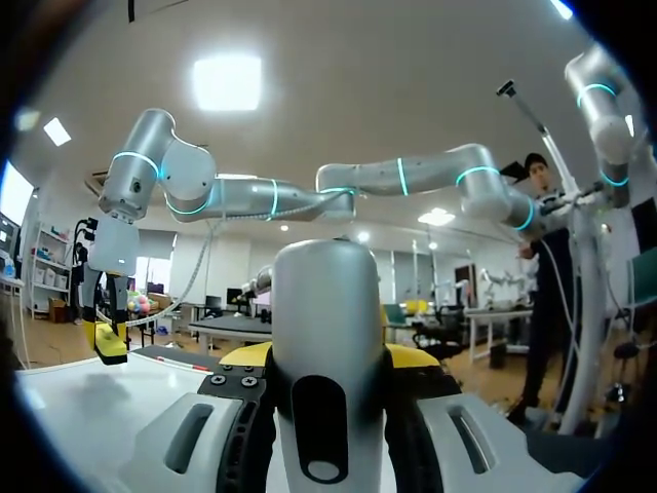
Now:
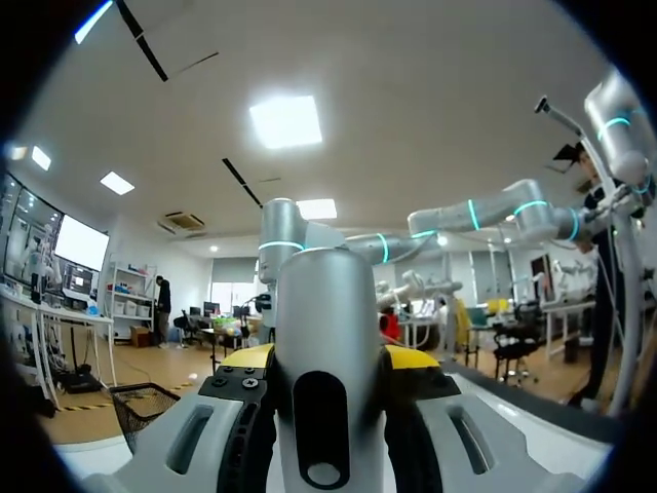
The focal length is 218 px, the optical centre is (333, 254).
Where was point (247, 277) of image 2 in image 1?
[165, 253]
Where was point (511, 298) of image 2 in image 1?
[432, 301]
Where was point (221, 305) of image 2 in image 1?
[136, 281]
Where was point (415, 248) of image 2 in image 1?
[317, 203]
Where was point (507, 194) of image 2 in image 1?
[450, 156]
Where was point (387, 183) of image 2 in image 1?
[316, 166]
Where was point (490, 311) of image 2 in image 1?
[408, 311]
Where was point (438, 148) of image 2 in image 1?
[377, 138]
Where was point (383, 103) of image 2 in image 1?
[330, 79]
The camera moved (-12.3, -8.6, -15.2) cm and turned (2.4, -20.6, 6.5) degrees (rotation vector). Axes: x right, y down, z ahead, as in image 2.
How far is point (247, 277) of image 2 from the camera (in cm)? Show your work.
In image 1: (165, 253)
Lens distortion: too large to triangulate
Depth by eye ~ 516.1 cm
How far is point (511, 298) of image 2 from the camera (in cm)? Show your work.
In image 1: (432, 301)
Lens distortion: too large to triangulate
Depth by eye ~ 380.6 cm
